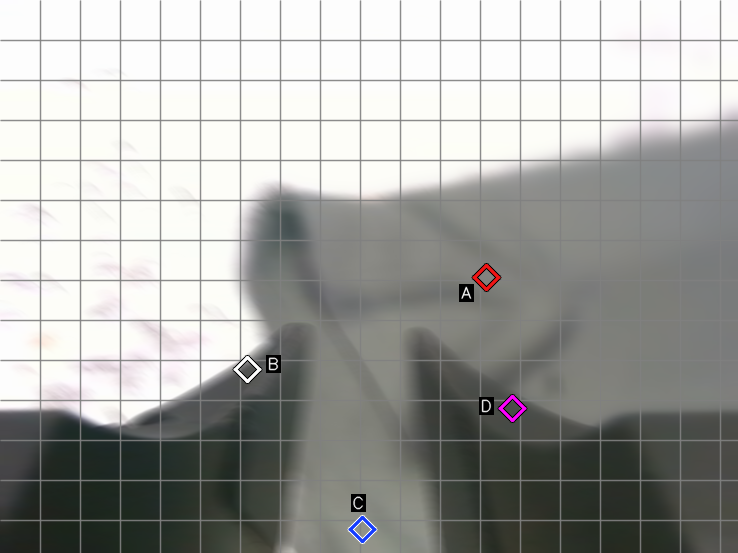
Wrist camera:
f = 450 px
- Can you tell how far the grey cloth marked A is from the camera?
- ~29 cm
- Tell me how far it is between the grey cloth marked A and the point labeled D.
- ~22 cm
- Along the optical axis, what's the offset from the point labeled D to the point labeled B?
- ~2 cm
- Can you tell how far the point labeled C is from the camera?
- ~27 cm
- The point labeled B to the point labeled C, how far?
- ~22 cm
